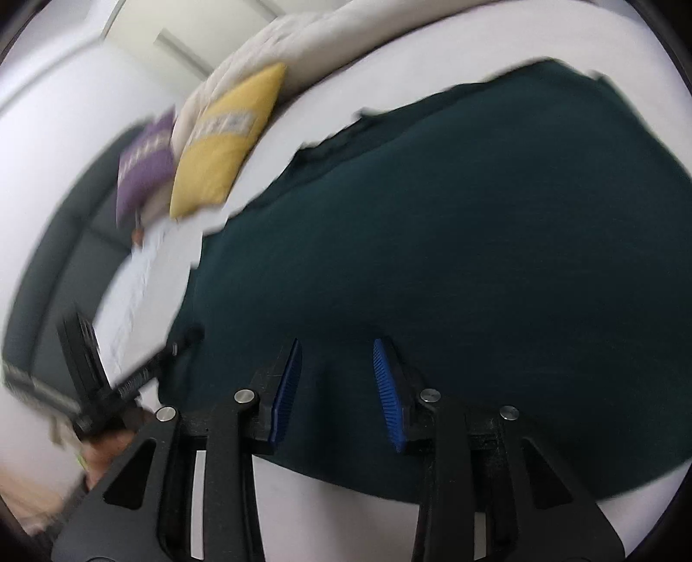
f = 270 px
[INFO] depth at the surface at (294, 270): 17.6 cm
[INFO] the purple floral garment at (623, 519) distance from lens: not found
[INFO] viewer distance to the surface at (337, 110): 28.6 cm
